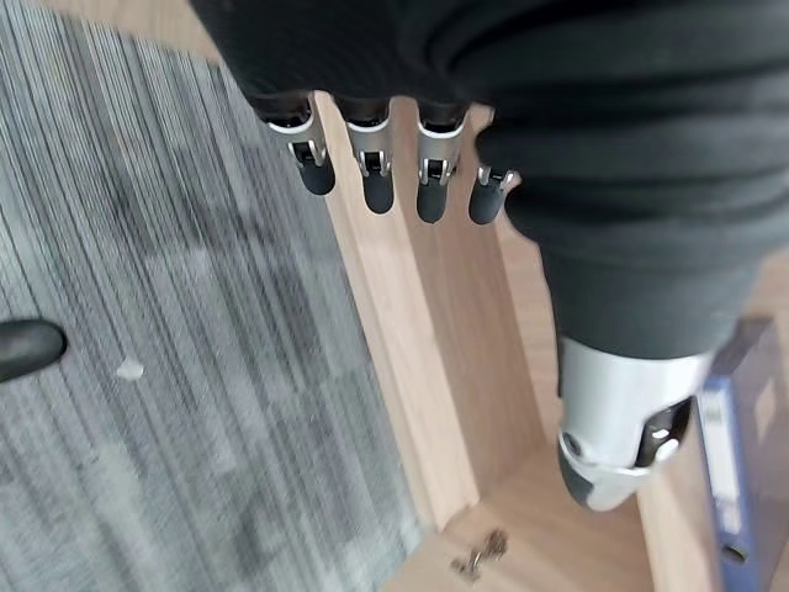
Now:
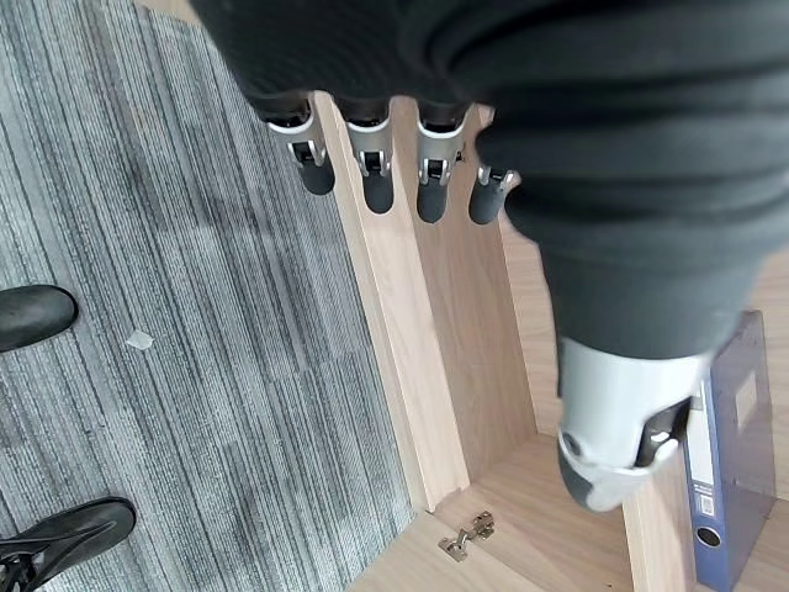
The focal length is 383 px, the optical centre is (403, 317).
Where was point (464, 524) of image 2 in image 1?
[475, 544]
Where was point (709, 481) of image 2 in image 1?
[731, 497]
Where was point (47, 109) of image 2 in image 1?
[29, 139]
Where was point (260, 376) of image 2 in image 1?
[257, 400]
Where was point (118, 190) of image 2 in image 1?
[104, 217]
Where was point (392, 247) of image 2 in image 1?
[388, 261]
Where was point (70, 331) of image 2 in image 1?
[57, 364]
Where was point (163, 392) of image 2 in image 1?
[156, 422]
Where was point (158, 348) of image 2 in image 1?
[149, 377]
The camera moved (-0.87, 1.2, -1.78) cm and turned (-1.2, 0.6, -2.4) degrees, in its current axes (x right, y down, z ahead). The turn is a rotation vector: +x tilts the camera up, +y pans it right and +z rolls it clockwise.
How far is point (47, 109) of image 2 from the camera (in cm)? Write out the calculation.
Match in image 1: (29, 139)
Lens distortion: small
With the camera's turn undone = (29, 139) rotated by (1.2, -0.6, 2.4) degrees = (25, 111)
Disparity in x = 25 - 47 = -22 px
Pixels from centre = 25 - 403 = -378 px
Depth = (focal length · move right - pixels from centre · move ahead) / disparity = (383 · (-0.87) - (-378) · (-1.78)) / (-22) = (-333.21 - 672.84) / (-22) = -1006.05 / (-22) = 45.7 cm
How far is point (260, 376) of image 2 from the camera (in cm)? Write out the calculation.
Match in image 1: (257, 400)
Lens distortion: small
With the camera's turn undone = (257, 400) rotated by (1.2, -0.6, 2.4) degrees = (250, 386)
Disparity in x = 250 - 260 = -10 px
Pixels from centre = 250 - 403 = -153 px
Depth = (focal length · move right - pixels from centre · move ahead) / disparity = (383 · (-0.87) - (-153) · (-1.78)) / (-10) = (-333.21 - 272.34) / (-10) = -605.55 / (-10) = 60.6 cm
